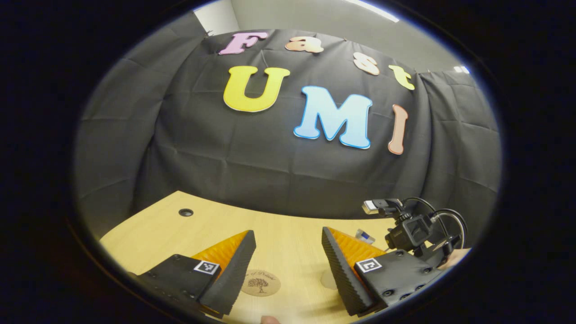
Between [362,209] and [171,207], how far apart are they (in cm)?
94.7

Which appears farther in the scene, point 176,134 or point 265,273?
point 176,134

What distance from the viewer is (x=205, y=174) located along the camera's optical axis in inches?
27.08

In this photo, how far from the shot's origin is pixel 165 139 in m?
0.654

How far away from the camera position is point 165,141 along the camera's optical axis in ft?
2.150

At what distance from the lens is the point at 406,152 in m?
0.678

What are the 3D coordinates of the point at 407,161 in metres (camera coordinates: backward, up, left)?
(-0.684, 0.028, -0.768)

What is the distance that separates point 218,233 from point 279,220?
0.274 meters

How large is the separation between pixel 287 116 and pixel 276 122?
0.208 feet

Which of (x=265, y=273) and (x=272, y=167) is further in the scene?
(x=272, y=167)

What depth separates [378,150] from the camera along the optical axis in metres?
0.672

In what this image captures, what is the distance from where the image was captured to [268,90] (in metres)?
0.702

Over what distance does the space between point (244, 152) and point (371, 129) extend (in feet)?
2.256

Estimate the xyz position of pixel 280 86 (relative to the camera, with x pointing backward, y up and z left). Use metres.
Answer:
(-0.704, 0.508, 0.040)

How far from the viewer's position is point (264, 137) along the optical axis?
0.704 m

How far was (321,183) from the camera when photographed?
703 millimetres

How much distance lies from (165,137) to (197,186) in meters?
0.430

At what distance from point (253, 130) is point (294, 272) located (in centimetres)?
69.2

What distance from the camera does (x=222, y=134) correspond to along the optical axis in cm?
69.1

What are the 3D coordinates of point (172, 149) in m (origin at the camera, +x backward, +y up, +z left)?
(-0.664, 0.110, 0.693)
